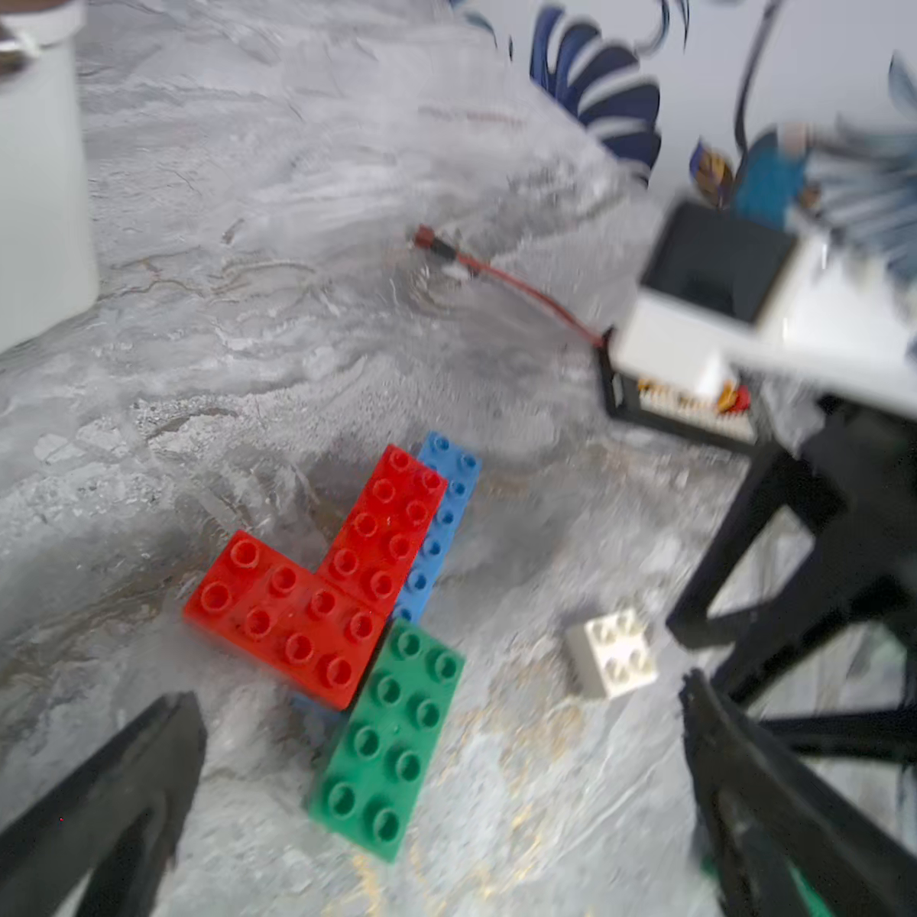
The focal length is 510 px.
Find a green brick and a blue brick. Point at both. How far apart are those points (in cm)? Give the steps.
Green brick: pixel (365, 794), depth ≈ 16.2 cm
Blue brick: pixel (416, 587), depth ≈ 21.5 cm
Difference in the image plane ≈ 4.9 cm
Depth difference = 21.5 − 16.2 = 5.3 cm
Distance = √(difference in the image plane² + depth difference²) = √(4.9² + 5.3²) = 7.2 cm
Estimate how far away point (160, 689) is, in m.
0.19
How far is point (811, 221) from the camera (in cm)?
52.1
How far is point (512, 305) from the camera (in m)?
0.36
